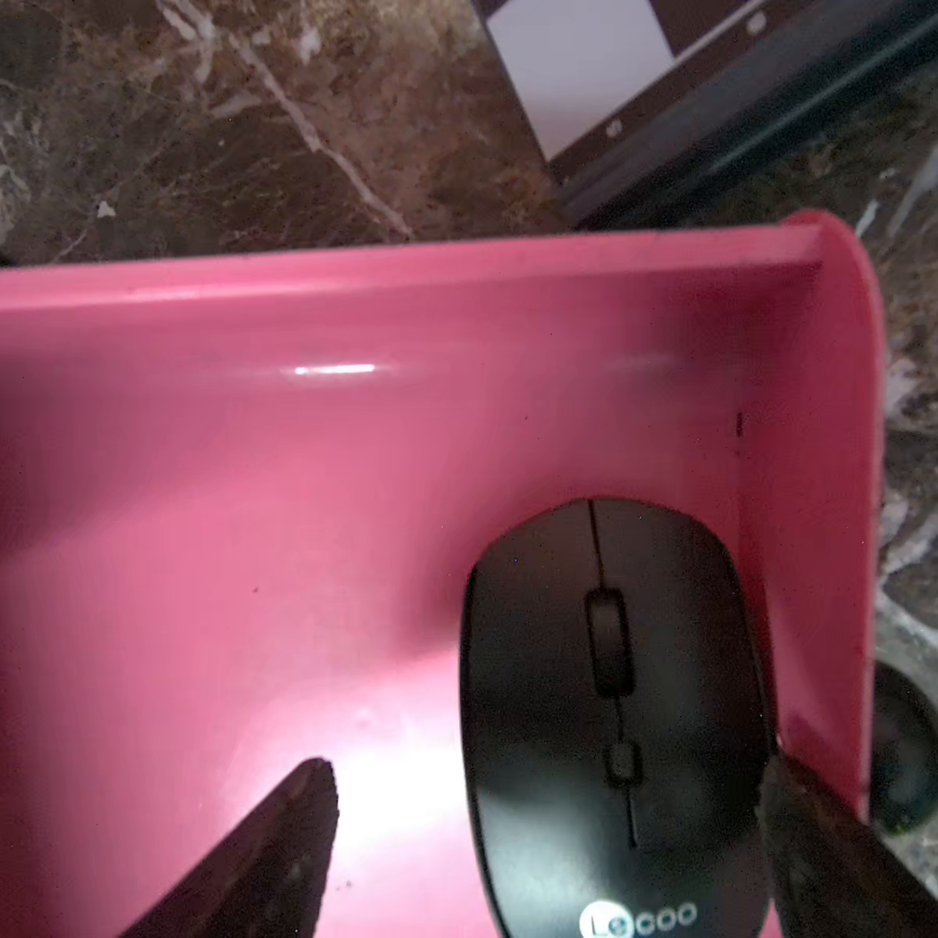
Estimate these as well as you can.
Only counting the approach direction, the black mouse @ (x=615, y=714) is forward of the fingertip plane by 0.005 metres.
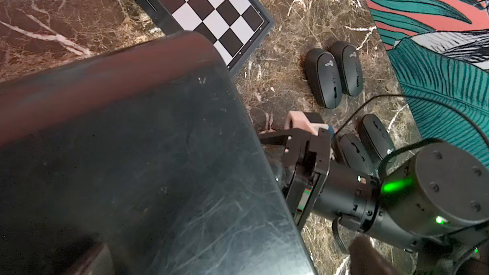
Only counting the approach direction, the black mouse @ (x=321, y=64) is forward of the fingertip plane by 0.343 metres.
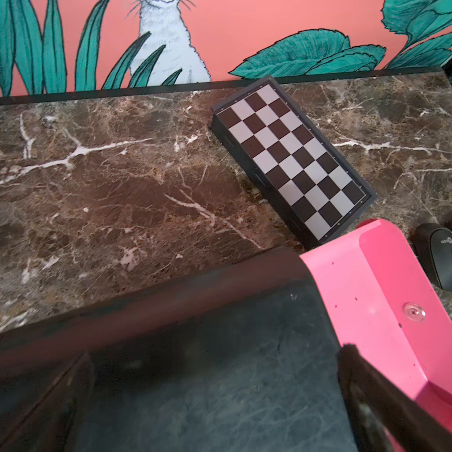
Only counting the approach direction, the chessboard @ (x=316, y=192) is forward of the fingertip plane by 0.273 metres.
